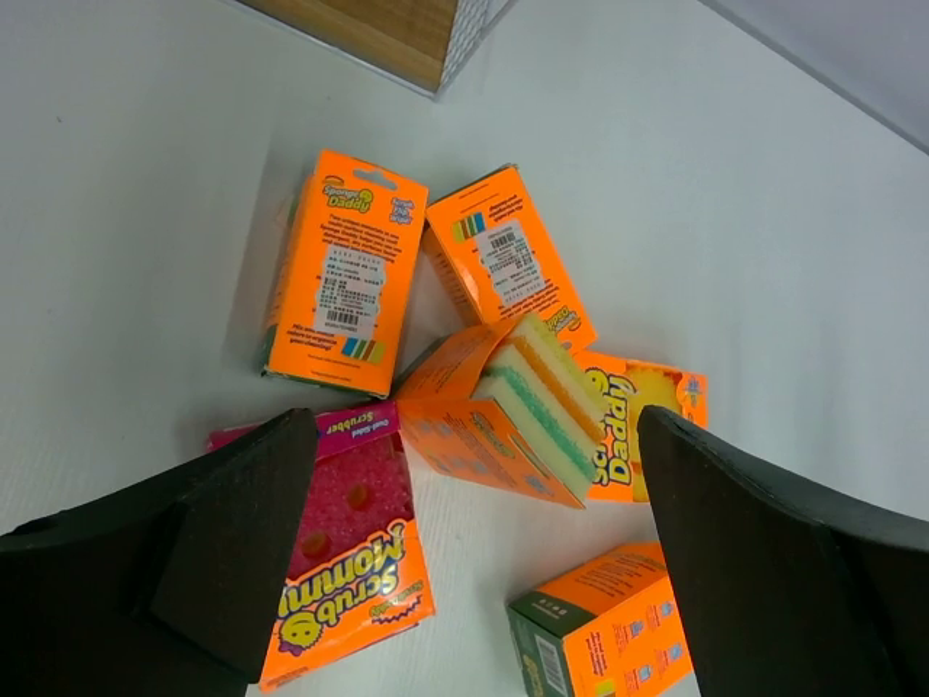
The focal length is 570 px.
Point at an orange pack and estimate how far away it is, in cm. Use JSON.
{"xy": [350, 260], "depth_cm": 32.3}
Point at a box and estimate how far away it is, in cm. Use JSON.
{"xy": [598, 632], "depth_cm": 35.0}
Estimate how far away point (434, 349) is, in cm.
39.4
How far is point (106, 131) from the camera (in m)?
0.319
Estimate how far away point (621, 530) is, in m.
0.451
